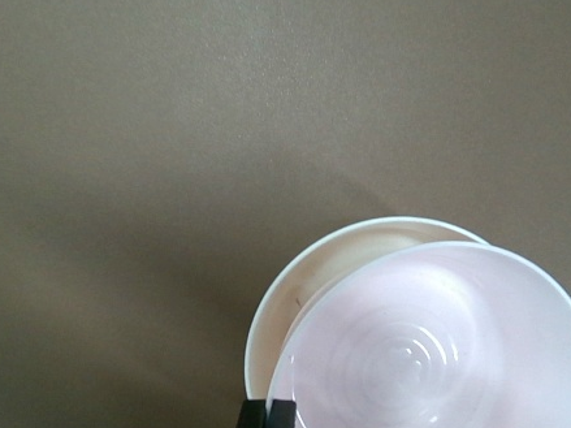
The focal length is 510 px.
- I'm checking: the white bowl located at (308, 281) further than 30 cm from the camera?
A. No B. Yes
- A. No
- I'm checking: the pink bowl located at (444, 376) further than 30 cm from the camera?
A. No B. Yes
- A. No
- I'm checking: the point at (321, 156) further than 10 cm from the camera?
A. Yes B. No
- A. Yes
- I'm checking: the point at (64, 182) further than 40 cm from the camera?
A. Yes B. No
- B. No
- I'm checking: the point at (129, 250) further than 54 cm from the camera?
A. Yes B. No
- B. No
